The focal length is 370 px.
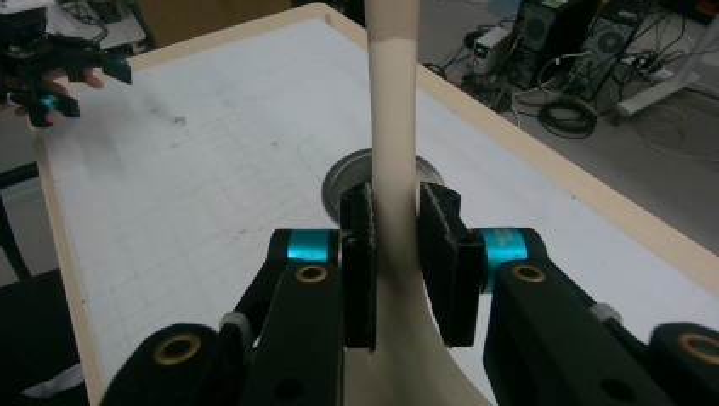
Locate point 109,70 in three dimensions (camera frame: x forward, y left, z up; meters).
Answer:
(0.456, 0.312, 0.166)

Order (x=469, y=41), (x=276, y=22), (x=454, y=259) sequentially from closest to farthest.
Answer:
(x=454, y=259) < (x=276, y=22) < (x=469, y=41)

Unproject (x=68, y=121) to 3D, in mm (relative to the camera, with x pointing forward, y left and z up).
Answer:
(538, 428, 120)

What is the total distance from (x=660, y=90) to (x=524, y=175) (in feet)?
5.29

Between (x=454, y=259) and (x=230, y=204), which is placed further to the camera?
(x=230, y=204)

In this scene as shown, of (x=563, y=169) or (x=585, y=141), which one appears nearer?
(x=563, y=169)

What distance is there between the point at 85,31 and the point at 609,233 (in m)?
2.35

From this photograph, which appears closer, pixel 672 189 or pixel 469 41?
pixel 672 189

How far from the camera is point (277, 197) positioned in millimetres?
440

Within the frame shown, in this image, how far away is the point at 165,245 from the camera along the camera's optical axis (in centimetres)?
39.8

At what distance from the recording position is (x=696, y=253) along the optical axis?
403mm

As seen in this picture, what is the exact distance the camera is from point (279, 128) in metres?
0.52

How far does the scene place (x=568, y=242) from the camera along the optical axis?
1.303 ft

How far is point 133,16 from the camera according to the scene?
193.4cm

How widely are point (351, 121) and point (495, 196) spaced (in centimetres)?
22.5

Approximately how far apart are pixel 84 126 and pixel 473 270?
2.078 feet

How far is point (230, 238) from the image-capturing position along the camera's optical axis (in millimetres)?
403

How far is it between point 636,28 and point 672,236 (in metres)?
1.37

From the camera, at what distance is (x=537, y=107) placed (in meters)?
1.61

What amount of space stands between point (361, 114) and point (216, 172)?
0.22 meters

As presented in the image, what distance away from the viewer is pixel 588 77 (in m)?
1.56

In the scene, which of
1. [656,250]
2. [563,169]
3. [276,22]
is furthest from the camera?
[276,22]

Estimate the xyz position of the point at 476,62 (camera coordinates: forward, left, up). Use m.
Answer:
(1.715, -0.547, 0.658)
